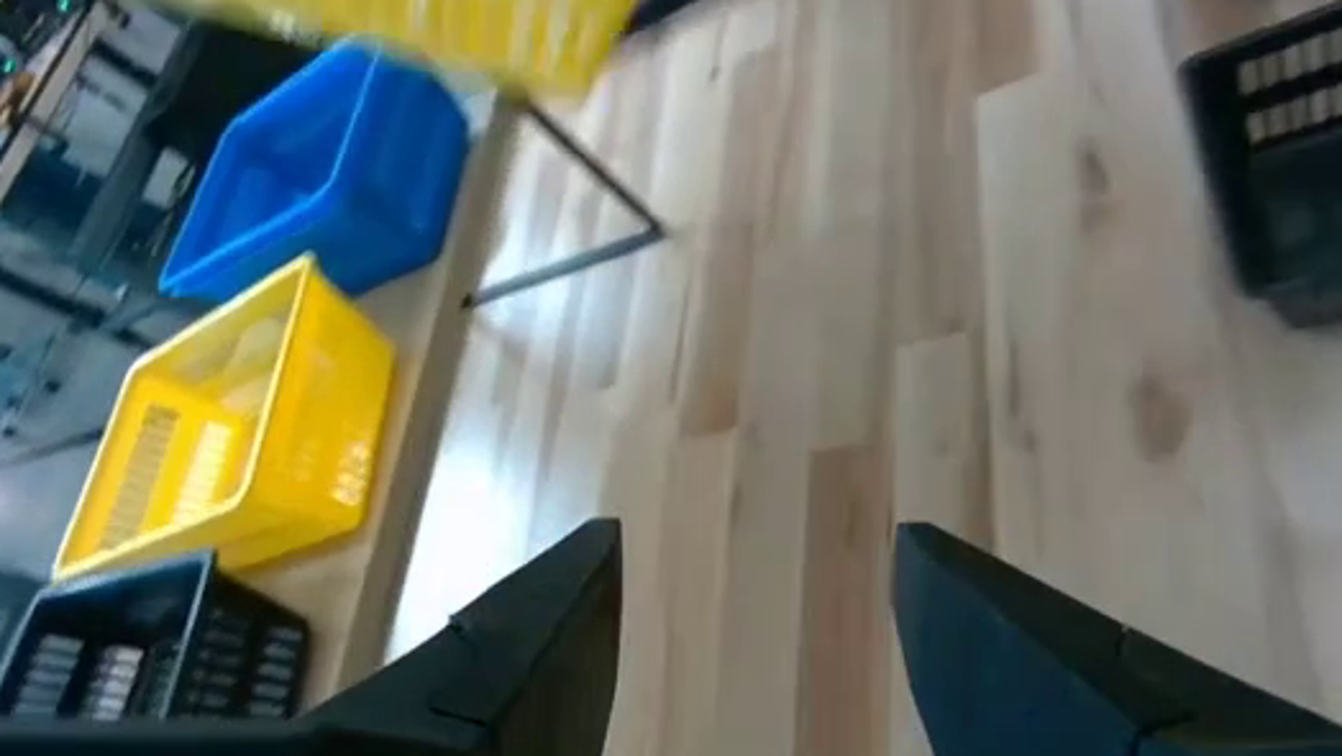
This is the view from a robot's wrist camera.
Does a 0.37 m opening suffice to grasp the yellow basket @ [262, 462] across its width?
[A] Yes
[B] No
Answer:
A
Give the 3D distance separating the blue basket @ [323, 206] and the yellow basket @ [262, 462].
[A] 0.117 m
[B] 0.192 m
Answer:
A
